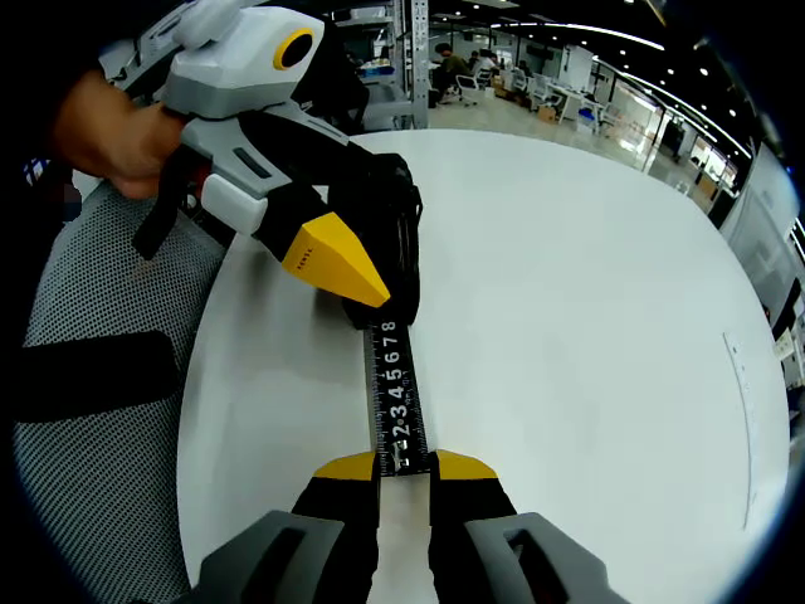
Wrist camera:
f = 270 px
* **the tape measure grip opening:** 1 inch
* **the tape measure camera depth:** 4 inches
